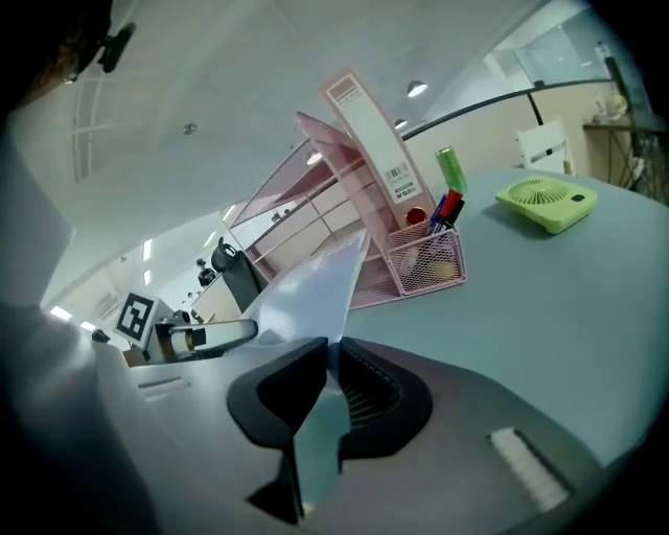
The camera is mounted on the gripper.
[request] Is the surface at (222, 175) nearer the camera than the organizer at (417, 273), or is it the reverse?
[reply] Should be the organizer at (417, 273).
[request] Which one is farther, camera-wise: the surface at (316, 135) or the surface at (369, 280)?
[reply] Looks like the surface at (369, 280).
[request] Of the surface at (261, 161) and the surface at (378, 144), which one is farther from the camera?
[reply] the surface at (261, 161)
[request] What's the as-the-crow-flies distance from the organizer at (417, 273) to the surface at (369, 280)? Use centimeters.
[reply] 11.8 centimeters
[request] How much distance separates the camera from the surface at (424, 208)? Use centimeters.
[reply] About 19.7 centimeters from the camera.
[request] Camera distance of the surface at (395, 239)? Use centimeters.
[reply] Close to 21.7 centimeters.
